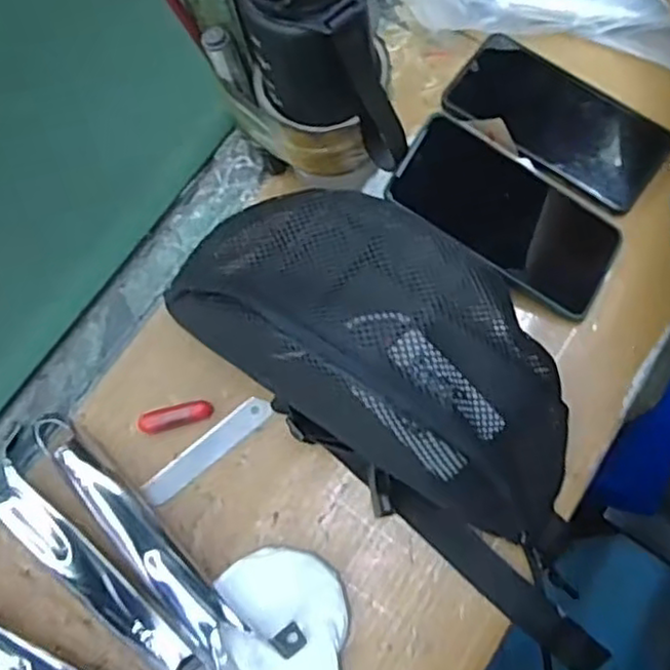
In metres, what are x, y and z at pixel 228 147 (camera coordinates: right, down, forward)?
(-0.076, -0.143, 0.531)

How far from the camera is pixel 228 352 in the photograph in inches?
17.77

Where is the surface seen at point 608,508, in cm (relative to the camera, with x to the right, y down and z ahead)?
(27.5, 16.9, 67.8)

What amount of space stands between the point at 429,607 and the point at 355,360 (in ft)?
0.571

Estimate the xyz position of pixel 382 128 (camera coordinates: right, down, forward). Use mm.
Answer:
(31, -123, 407)

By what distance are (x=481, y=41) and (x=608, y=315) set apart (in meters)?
0.244

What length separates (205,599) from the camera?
432 mm

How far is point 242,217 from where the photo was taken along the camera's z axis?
0.486 meters

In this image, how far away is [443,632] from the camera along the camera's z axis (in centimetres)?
43.9

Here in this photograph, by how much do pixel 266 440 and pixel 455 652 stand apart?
0.177m

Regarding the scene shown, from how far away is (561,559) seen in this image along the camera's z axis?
0.684 metres

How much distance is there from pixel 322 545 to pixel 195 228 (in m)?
0.243

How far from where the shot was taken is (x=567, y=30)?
20.50 inches

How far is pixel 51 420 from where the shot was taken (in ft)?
1.598

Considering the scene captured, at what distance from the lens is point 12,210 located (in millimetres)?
792

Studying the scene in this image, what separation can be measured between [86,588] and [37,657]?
0.146ft

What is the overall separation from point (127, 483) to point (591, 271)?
0.350 m

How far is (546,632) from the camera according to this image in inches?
17.54

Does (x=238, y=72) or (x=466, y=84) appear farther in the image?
(x=466, y=84)
